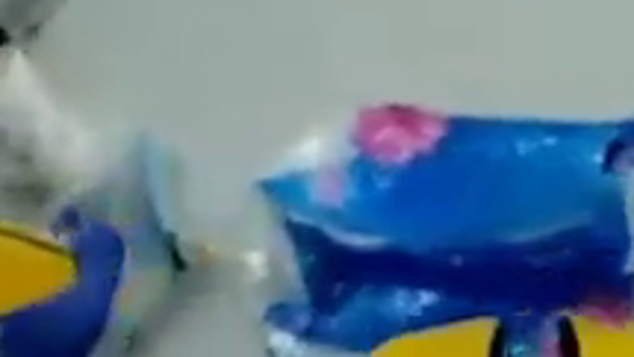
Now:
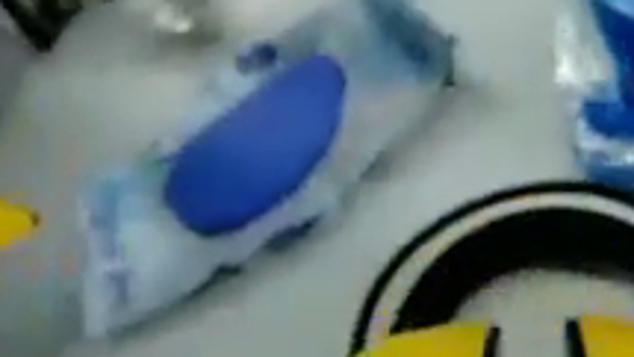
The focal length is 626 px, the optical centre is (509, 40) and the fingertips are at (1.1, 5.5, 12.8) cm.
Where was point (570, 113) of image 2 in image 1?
[259, 315]
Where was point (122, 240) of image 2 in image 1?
out of view
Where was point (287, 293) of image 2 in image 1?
out of view
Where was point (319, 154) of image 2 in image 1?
[98, 329]
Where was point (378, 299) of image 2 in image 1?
out of view
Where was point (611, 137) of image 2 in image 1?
[297, 338]
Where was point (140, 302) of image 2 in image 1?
out of view
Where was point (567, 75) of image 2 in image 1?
[258, 276]
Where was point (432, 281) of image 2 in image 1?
out of view
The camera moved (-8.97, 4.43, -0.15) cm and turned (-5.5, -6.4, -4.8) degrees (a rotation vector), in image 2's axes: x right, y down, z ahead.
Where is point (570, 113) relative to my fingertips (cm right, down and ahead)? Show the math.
Match in image 1: (259, 315)
Lens distortion: too large to triangulate
Depth by eye ≈ 20.6 cm
Right of the camera = (x - centre x) × depth / focal length = (570 - 509) × 20.6 / 626 = 2.0 cm
Down from the camera = (y - centre y) × depth / focal length = (113 - 40) × 20.6 / 626 = 2.4 cm
Offset = (right, down, depth) - fingertips = (2.0, 2.4, 20.6) - (1.1, 5.5, 12.8) = (0.9, -3.1, 7.8) cm
Between the fingers? no
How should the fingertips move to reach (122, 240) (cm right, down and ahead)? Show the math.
Match in image 1: out of view, so can't triangulate
Depth by eye ≈ 24.3 cm
Right of the camera ≈ -18.2 cm
Down from the camera ≈ 9.4 cm
Offset = (right, down, depth) - fingertips = (-18.2, 9.4, 24.3) - (1.1, 5.5, 12.8) = (-19.3, 3.9, 11.5) cm
Between the fingers? no
